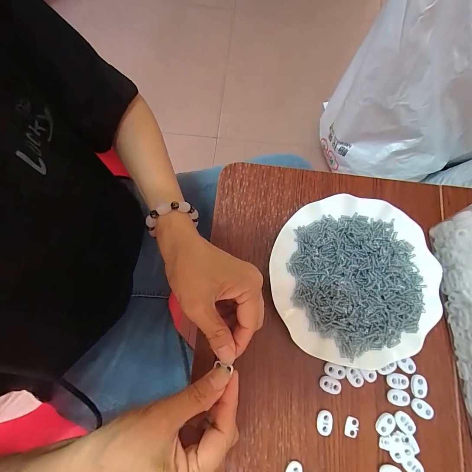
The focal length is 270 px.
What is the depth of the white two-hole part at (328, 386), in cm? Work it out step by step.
Endpoints: (319, 381), (341, 390)
True span ≈ 2.6 cm
Apparent span = √((341 − 319)² + (390 − 381)²) = 24 px
Distance from the camera = focal length × true span / apparent span = 270 × 2.6 / 24 = 29.2 cm
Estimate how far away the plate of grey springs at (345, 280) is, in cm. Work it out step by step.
Endpoints: (355, 197), (356, 369)
True span ≈ 19.7 cm
Apparent span = √((356 − 355)² + (369 − 197)²) = 172 px
Distance from the camera = focal length × true span / apparent span = 270 × 19.7 / 172 = 30.9 cm
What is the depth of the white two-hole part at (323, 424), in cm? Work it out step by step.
Endpoints: (325, 409), (324, 436)
True span ≈ 2.8 cm
Apparent span = √((325 − 324)² + (436 − 409)²) = 27 px
Distance from the camera = focal length × true span / apparent span = 270 × 2.8 / 27 = 28.0 cm
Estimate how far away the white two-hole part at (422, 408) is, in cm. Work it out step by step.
Endpoints: (411, 402), (433, 416)
True span ≈ 2.8 cm
Apparent span = √((433 − 411)² + (416 − 402)²) = 26 px
Distance from the camera = focal length × true span / apparent span = 270 × 2.8 / 26 = 29.1 cm
